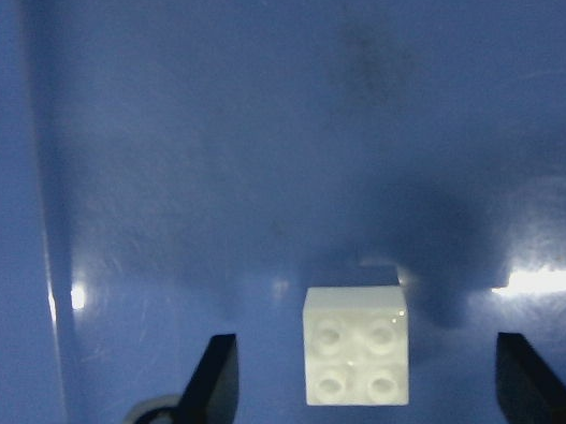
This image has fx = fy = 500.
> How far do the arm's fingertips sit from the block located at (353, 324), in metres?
0.010 metres.
